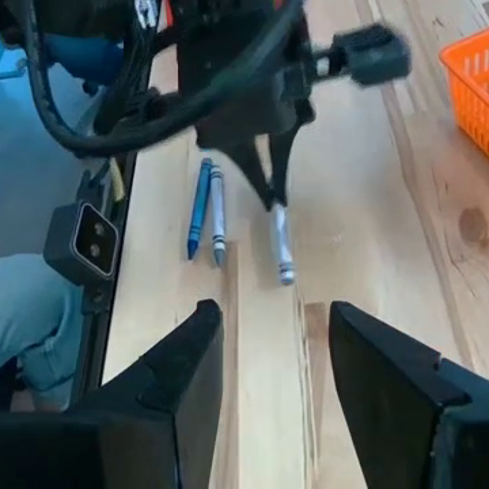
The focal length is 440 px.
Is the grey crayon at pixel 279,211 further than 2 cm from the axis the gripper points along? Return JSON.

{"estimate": true}

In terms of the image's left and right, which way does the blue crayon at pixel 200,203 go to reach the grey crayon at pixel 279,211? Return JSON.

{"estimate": "right"}

